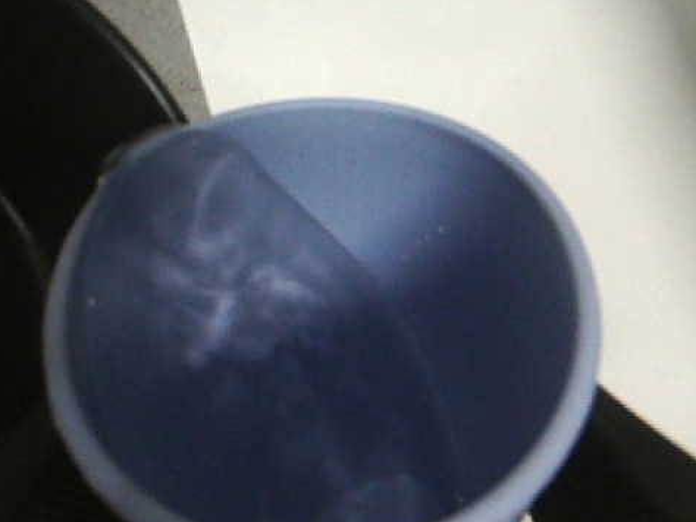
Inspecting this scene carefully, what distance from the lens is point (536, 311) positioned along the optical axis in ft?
0.36

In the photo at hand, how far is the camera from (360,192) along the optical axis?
0.13m

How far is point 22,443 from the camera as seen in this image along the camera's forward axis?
0.285ft

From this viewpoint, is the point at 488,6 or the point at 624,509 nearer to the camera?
the point at 624,509

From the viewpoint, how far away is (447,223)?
127 mm

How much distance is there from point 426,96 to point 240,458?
0.29 metres

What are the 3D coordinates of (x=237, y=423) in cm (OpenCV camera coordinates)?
(-2.0, 3.0, 13.3)

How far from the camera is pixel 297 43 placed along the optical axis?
1.384 ft

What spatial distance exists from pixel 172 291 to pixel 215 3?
37.3 centimetres

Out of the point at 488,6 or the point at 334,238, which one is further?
the point at 488,6

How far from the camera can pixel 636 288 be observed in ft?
1.12

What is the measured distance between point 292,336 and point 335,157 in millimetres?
36

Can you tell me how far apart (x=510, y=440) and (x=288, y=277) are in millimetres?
49

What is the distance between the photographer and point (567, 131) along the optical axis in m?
0.35

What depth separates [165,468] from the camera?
118 mm

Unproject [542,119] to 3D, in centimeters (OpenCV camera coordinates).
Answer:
(9.6, -7.0, 35.4)

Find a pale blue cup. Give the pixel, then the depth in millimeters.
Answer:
(322,336), 142 millimeters
